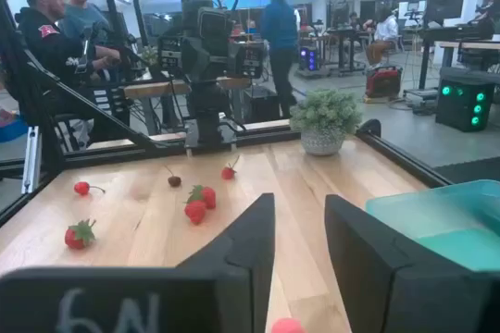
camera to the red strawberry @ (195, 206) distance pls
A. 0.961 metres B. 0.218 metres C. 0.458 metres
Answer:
C
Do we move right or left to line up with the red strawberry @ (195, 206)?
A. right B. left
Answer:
B
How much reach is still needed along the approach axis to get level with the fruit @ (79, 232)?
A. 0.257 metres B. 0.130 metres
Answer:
A
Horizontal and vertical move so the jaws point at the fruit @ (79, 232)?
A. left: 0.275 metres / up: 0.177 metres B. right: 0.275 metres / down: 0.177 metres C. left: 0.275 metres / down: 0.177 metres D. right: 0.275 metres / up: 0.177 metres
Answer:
C
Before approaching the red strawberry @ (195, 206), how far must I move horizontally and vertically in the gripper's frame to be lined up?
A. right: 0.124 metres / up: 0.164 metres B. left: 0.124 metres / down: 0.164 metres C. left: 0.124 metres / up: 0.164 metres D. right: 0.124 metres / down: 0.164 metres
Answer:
B
